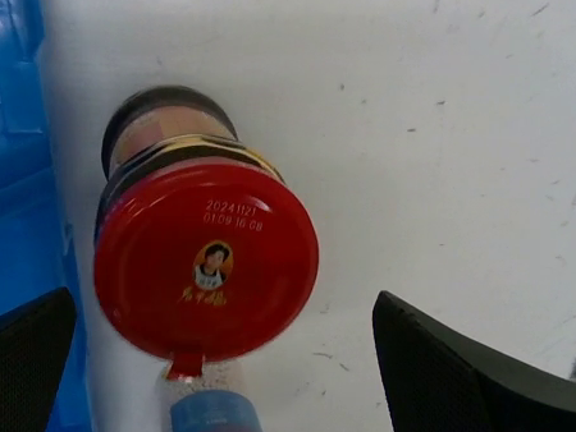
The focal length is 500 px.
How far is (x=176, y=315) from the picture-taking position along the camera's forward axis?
0.460ft

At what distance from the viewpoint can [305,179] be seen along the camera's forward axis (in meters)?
0.288

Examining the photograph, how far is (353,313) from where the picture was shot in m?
0.341

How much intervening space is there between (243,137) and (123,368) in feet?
0.534

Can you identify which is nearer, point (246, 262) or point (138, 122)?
point (246, 262)

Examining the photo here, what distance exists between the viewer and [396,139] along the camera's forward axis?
11.66 inches

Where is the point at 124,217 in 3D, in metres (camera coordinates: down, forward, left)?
(0.000, 0.126, 0.042)

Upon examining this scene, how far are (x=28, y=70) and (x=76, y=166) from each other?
0.077 m

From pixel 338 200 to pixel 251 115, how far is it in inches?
2.94

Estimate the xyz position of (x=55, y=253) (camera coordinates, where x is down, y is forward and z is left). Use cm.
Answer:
(1.6, 20.5, 9.9)

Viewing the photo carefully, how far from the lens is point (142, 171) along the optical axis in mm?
136

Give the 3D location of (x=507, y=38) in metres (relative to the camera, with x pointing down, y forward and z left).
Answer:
(-0.097, 0.292, -0.120)

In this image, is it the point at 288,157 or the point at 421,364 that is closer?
the point at 421,364

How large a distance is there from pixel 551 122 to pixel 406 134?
9.8cm

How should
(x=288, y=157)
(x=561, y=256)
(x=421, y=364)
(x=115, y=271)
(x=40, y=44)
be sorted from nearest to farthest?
(x=421, y=364)
(x=115, y=271)
(x=40, y=44)
(x=288, y=157)
(x=561, y=256)

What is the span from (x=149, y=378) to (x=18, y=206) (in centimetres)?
17.5

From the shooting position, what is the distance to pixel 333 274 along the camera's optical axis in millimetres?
322

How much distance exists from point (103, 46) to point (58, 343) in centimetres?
15.1

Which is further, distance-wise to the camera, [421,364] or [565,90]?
[565,90]

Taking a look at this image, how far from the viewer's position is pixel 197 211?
130mm

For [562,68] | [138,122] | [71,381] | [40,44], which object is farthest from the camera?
[562,68]

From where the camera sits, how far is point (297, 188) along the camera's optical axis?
28.9 centimetres

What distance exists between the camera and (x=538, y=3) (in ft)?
0.949
